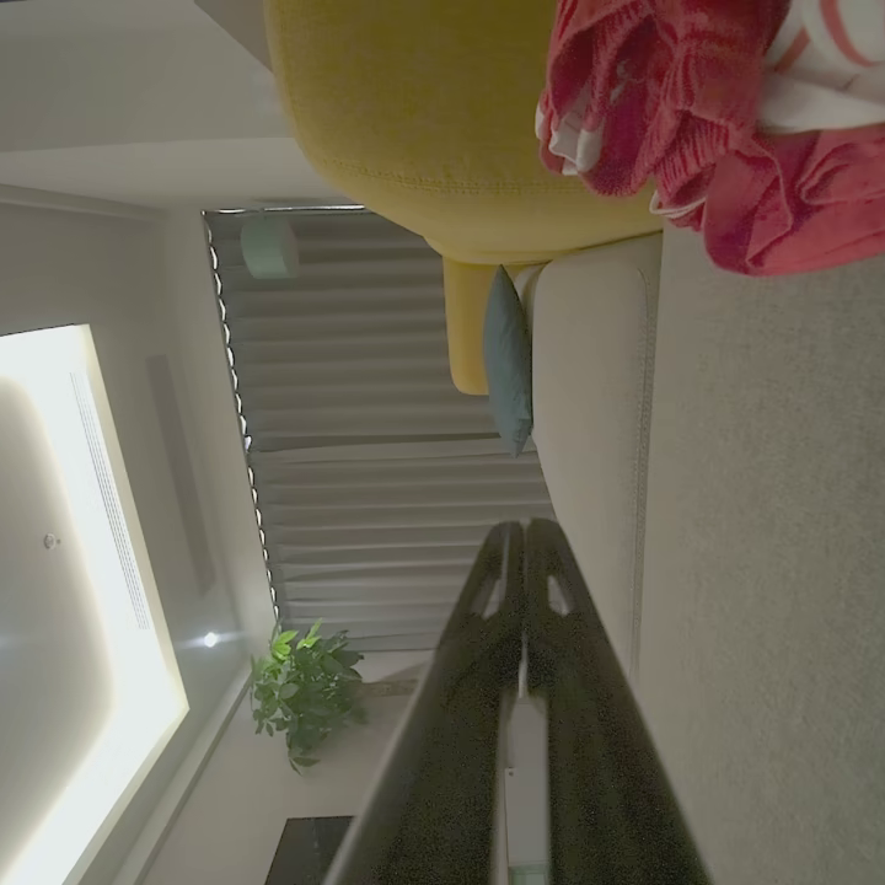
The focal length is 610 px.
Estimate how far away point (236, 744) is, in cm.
363.1
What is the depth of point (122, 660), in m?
3.030
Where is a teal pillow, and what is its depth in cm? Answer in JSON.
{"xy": [504, 342], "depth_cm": 178.6}
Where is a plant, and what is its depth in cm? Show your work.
Location: (302, 677)
Edge pixels: (251, 700), (356, 693)
Span in the image = sqrt((356 - 251)**2 + (700 - 693)**2) = 105 px
Actual span ~ 61.1 cm
Depth = focal length * actual span / span in the image = 610 * 61.1 / 105 = 355.0 cm
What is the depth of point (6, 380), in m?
2.360
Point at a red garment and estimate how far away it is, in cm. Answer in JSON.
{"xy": [810, 200], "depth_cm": 18.6}
